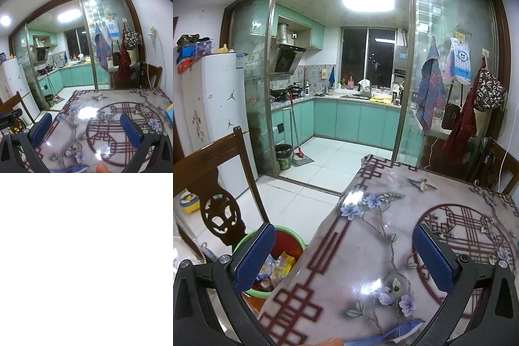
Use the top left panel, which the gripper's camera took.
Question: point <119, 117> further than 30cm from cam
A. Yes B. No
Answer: A

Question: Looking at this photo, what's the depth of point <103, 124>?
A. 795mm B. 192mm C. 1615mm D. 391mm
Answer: D

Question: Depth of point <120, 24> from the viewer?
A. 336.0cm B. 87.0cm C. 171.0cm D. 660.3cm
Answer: B

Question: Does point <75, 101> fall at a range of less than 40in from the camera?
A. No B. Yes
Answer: B

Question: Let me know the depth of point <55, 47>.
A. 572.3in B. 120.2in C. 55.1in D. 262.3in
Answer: B

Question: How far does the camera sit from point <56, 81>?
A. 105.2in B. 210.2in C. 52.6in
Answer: A

